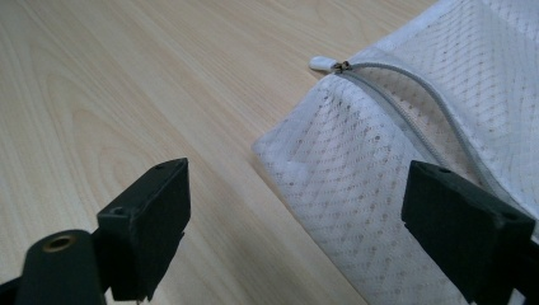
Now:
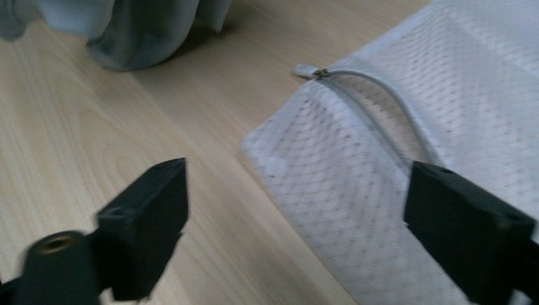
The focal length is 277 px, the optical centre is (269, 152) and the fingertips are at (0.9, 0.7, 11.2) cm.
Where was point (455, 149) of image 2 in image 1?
[501, 151]
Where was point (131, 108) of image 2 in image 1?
[130, 108]
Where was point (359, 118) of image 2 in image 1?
[389, 117]
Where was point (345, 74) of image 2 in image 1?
[368, 67]
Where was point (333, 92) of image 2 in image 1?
[357, 87]
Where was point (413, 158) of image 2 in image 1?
[451, 161]
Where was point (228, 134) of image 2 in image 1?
[238, 135]
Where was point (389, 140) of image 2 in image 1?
[424, 141]
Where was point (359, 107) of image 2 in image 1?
[388, 104]
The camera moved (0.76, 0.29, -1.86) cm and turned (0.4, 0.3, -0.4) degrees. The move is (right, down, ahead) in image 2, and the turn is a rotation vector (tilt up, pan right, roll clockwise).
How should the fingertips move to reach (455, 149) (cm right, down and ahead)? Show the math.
Same point in image 1: (501, 151)
Lens distortion: small
With the camera's turn undone = (501, 151) rotated by (-0.4, -0.3, 0.4) degrees = (499, 155)
Parallax in x = 499 - 455 = 44 px
Pixels from centre = 499 - 269 = 230 px
Depth = (focal length * move right - pixels from centre * move ahead) / parallax = (277 * 0.76 - 230 * (-1.86)) / 44 = (210.52 - (-427.8)) / 44 = 638.32 / 44 = 14.5 cm
Right of the camera ≈ 9.9 cm
Down from the camera ≈ -0.2 cm
From the fingertips = (right, down, depth) - fingertips = (9.9, -0.2, 14.5) - (0.9, 0.7, 11.2) = (9.0, -0.9, 3.3) cm
Between the fingers? no
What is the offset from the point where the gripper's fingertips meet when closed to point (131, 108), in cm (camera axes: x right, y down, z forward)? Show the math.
Same point in image 1: (130, 108)
Lens distortion: small
With the camera's turn undone = (130, 108) rotated by (-0.4, -0.3, 0.4) degrees = (129, 109)
Parallax in x = 129 - 131 = -2 px, too small to triangulate
Estimated depth ≈ 18.1 cm
Right of the camera = (x - centre x) * depth / focal length = (131 - 269) * 18.1 / 277 = -9.0 cm
Down from the camera = (y - centre y) * depth / focal length = (108 - 152) * 18.1 / 277 = -2.9 cm
From the fingertips = (right, down, depth) - fingertips = (-9.0, -2.9, 18.1) - (0.9, 0.7, 11.2) = (-9.9, -3.6, 6.9) cm
Between the fingers? no
